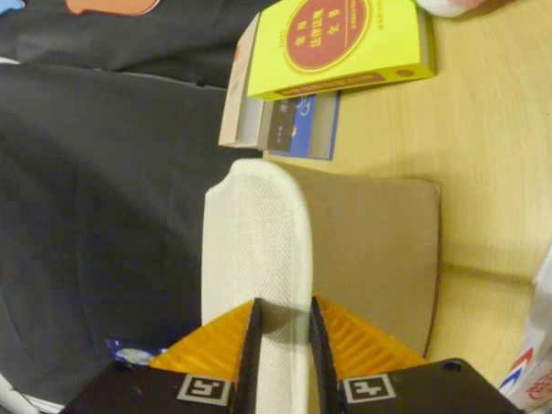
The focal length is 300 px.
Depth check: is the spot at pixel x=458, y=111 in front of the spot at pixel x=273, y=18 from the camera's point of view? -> yes
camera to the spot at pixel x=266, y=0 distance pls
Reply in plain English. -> 475 millimeters or so.
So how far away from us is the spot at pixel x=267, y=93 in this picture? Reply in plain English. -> It's about 375 millimeters away.
